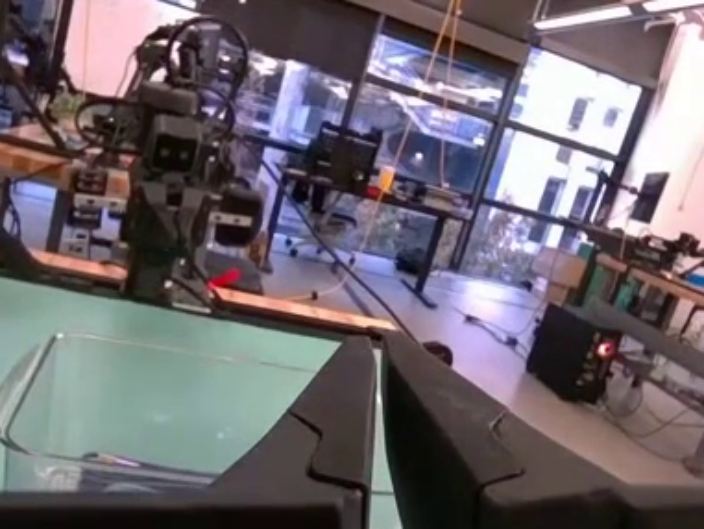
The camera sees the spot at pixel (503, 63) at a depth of 14 ft.
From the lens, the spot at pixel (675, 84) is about 15 ft away.
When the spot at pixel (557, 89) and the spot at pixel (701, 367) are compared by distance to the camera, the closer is the spot at pixel (701, 367).
